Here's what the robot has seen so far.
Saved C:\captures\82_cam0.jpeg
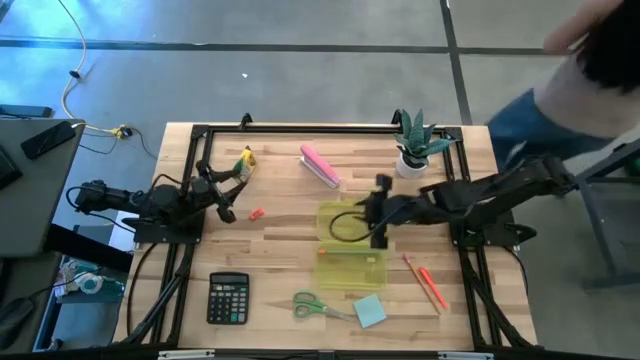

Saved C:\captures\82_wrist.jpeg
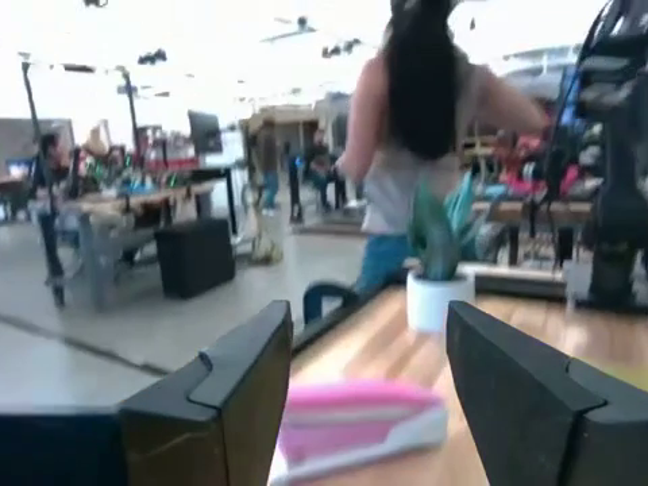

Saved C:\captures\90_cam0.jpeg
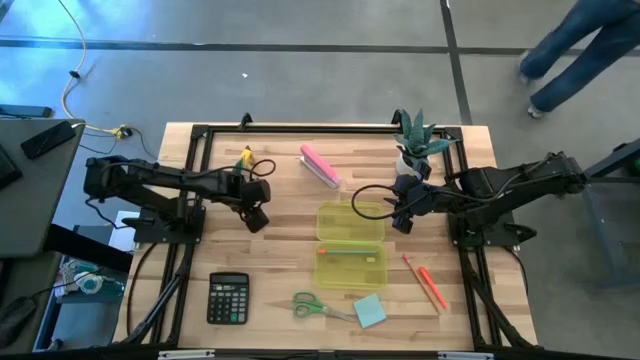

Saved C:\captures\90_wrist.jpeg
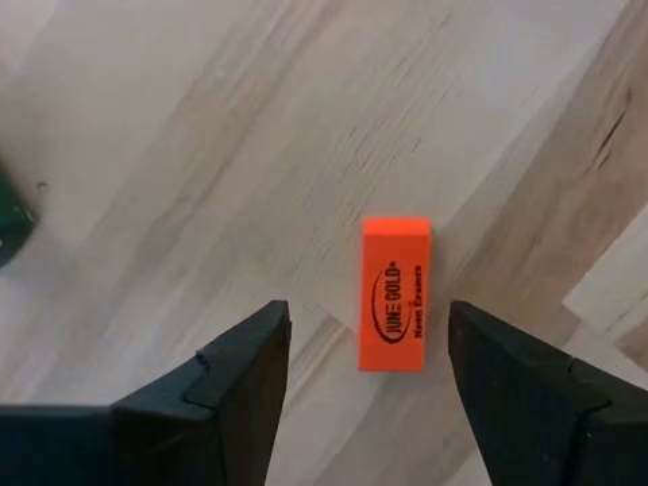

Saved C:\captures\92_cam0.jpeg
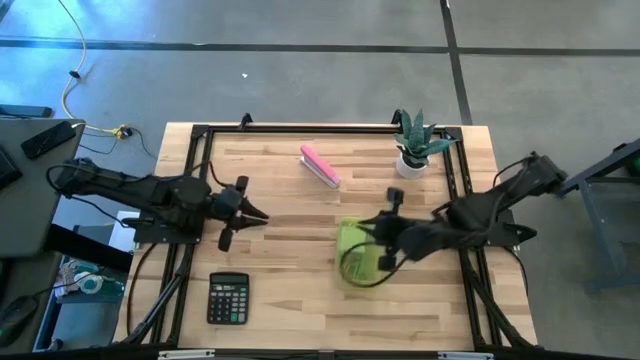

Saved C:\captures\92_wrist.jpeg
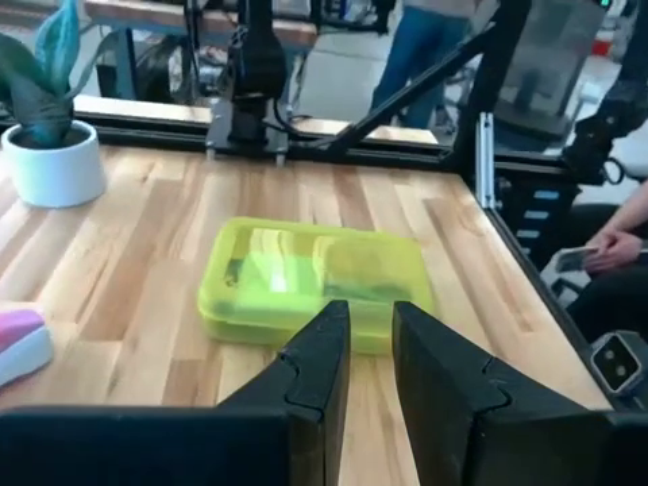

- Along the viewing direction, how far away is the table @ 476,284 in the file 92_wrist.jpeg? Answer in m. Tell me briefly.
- About 0.51 metres.
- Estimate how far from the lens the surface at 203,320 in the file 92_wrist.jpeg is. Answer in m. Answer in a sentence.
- The surface at 203,320 in the file 92_wrist.jpeg sits about 0.40 metres away.
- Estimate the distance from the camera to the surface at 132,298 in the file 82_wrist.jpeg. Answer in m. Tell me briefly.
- Somewhere near 3.52 metres.
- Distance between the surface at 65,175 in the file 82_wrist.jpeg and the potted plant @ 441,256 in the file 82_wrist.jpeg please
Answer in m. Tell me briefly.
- The distance is about 4.05 metres.
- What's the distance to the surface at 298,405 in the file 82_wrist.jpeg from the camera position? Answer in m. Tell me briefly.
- Roughly 0.35 metres from the viewpoint.
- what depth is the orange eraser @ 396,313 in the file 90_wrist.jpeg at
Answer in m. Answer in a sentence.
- The orange eraser @ 396,313 in the file 90_wrist.jpeg sits about 0.13 metres away.
